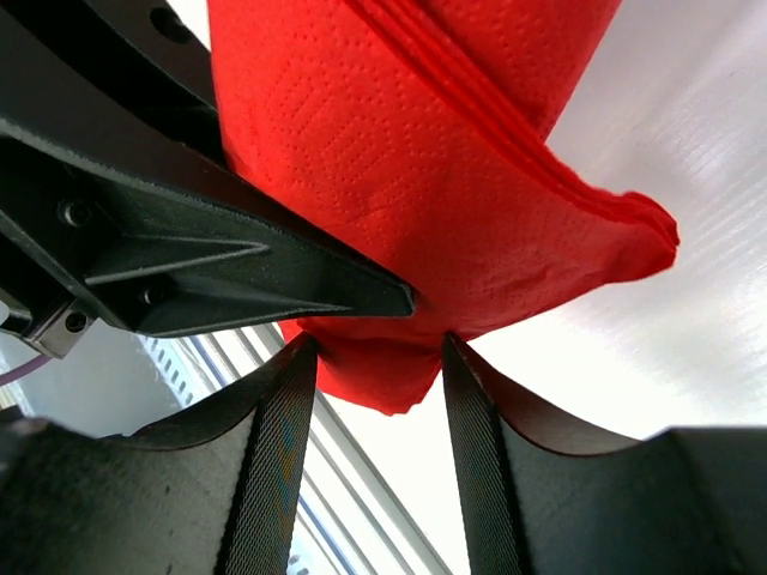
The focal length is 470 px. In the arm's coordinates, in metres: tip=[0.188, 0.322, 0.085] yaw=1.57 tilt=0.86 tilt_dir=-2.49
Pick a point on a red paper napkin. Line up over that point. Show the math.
Red paper napkin: at (396, 120)
Spot straight below the gripper: (376, 343)
Error right in the image: about 0.041 m
Error up in the image: about 0.060 m
Image right, in the arm's axes = (cos(yaw), sin(yaw)) = (cos(1.57), sin(1.57)) = (0.001, 1.000)
Image up, in the arm's axes = (-sin(yaw), cos(yaw)) = (-1.000, 0.001)
Move = error right * image right + error up * image up = 0.041 * (0.001, 1.000) + 0.060 * (-1.000, 0.001) = (-0.060, 0.041) m
New position = tip + move = (0.188, 0.322) + (-0.060, 0.041) = (0.128, 0.363) m
Length of the move = sqrt((-0.060)^2 + 0.041^2) = 0.073 m
Lined up already (within 0.02 m)? 0.073 >= 0.02, so no
